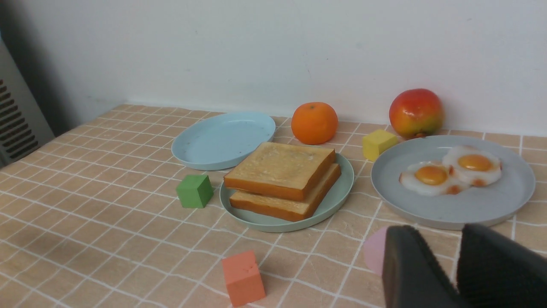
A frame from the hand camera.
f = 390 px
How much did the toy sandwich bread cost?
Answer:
I can't tell what the bread cost from the photo.
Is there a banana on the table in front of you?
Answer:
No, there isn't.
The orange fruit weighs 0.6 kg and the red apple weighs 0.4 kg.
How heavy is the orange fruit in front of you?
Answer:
The orange fruit weighs 0.6 kg.
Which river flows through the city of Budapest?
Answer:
The Danube flows through Budapest.
Which one's nearer, the pink block seen at column 375, row 252 or the grey-blue plate seen at column 453, row 209? Answer in a sentence.
Answer:
The pink block is nearer.
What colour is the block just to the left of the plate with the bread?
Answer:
That block is green.
Range to the eggs seen at column 453, row 171? Answer in a sentence.
Answer:
It's about 49.5 centimeters away.
